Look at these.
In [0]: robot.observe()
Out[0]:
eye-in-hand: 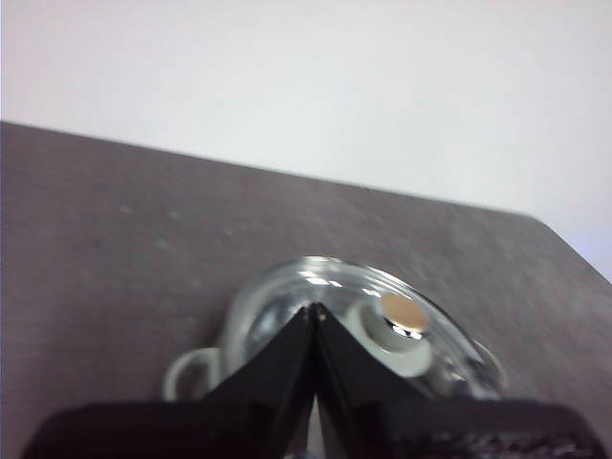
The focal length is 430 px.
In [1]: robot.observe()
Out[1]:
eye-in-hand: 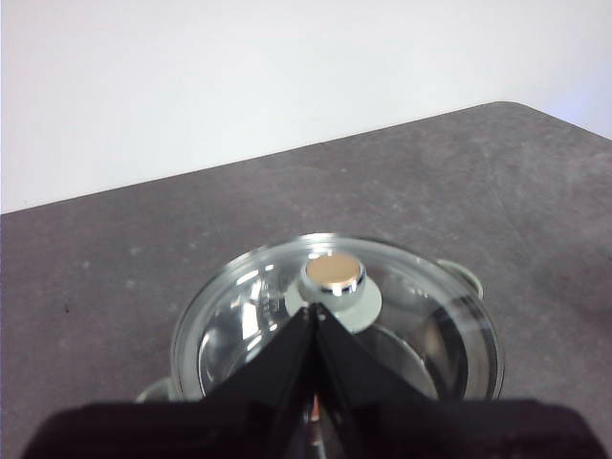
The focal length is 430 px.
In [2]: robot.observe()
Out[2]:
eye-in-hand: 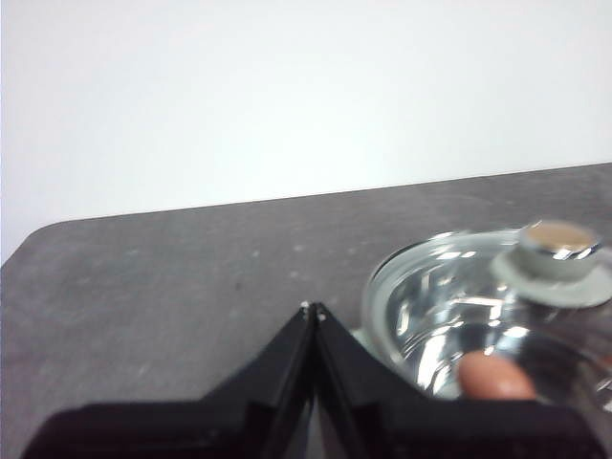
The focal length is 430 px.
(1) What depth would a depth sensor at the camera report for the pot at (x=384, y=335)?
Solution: 11.3 inches.
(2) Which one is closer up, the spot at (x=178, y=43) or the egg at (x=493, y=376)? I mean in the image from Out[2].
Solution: The egg at (x=493, y=376).
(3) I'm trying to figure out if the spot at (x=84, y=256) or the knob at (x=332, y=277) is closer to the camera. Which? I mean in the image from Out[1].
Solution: The knob at (x=332, y=277).
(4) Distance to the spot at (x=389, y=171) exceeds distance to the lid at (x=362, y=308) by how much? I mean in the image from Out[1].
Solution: 20.0 inches.
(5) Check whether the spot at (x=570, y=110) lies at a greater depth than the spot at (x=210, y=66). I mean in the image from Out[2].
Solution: Yes.
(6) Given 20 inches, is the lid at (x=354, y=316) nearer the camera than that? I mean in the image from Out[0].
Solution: Yes.
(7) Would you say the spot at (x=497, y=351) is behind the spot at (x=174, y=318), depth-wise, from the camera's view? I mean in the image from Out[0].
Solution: Yes.
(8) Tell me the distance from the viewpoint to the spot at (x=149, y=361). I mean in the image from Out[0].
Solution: 16.6 inches.
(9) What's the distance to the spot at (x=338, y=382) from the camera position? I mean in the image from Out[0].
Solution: 3.3 inches.
